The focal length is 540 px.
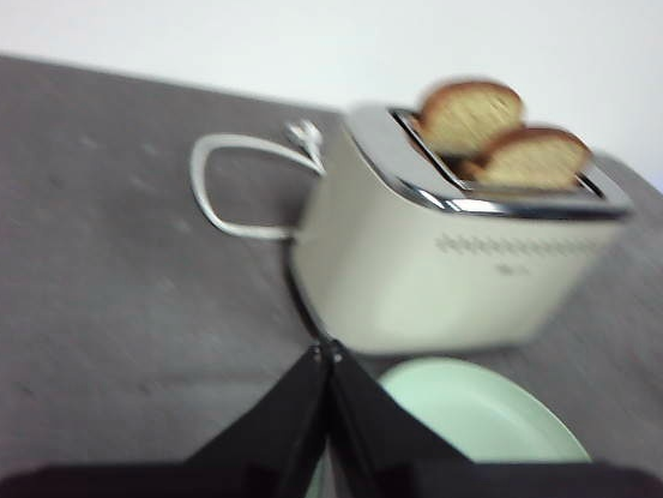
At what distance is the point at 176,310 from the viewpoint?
459 mm

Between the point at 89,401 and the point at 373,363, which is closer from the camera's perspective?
the point at 89,401

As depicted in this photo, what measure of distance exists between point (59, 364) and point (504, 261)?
1.100 feet

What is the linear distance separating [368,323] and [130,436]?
191 millimetres

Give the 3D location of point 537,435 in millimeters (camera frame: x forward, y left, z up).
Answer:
(458, -172, -155)

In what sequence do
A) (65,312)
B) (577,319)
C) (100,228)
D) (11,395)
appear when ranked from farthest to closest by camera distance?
(577,319), (100,228), (65,312), (11,395)

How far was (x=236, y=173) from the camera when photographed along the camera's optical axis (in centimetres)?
65.5

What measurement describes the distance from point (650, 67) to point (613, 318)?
26.00 inches

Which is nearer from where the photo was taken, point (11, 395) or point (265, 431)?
point (265, 431)

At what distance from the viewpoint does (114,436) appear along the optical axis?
35.8 cm

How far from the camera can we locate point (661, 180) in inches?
52.54

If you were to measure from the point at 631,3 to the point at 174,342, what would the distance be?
3.168 ft

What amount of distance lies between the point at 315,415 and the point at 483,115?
402 mm

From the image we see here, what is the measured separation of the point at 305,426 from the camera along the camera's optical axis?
0.092 m

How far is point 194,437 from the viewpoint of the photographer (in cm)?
37.6

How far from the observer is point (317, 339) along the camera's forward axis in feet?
1.583

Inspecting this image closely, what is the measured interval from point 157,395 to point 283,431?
1.098ft

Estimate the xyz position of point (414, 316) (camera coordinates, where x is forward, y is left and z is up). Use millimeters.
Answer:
(436, -66, -54)

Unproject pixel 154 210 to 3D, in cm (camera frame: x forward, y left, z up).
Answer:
(55.0, 18.0, 3.9)

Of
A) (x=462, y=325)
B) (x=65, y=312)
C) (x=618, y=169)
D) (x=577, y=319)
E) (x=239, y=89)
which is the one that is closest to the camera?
(x=65, y=312)

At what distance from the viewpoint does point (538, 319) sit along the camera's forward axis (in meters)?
0.518

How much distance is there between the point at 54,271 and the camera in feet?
1.474

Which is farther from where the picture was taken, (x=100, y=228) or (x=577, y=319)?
(x=577, y=319)
